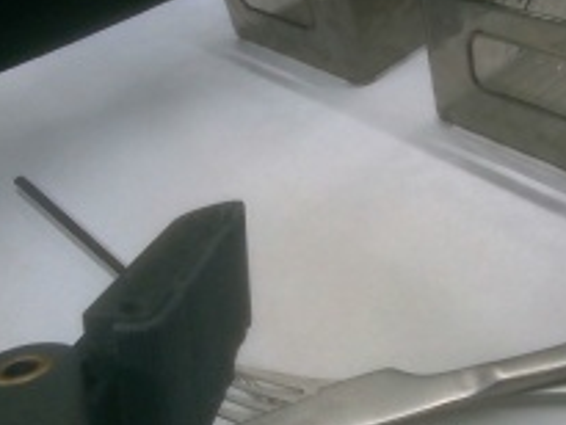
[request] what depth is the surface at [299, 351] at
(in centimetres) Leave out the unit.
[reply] 23.5
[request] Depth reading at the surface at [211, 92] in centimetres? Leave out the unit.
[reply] 41.7
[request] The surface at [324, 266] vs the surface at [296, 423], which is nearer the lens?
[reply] surface at [296, 423]
